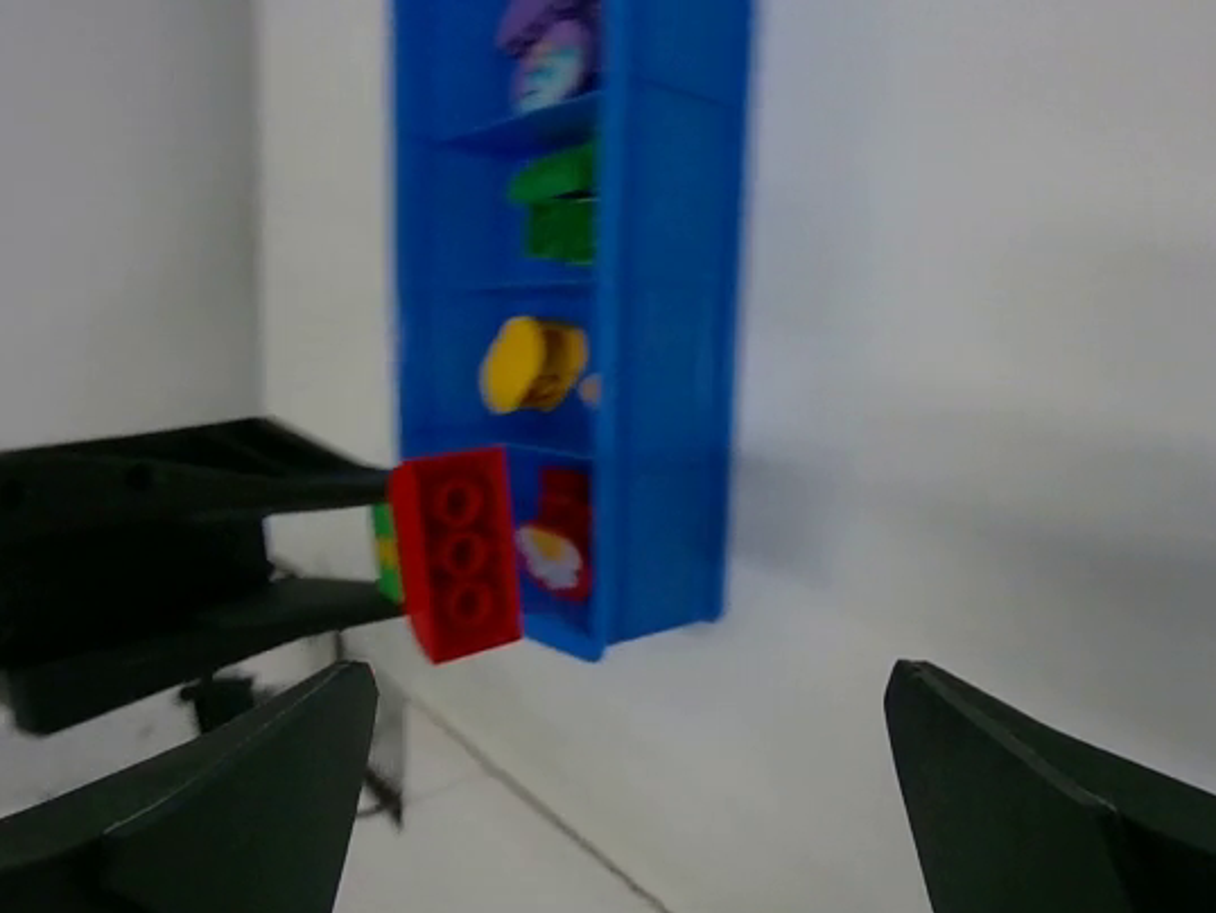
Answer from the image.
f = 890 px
Vertical direction in the photo, the blue tray located at x=656, y=306 to the red lego located at x=450, y=498: down.
If the robot picked up the blue tray located at x=656, y=306, it would carry it to the red lego located at x=450, y=498 by moving it to the left in the frame.
the depth move for the blue tray located at x=656, y=306 to reach the red lego located at x=450, y=498, relative to the camera, is closer
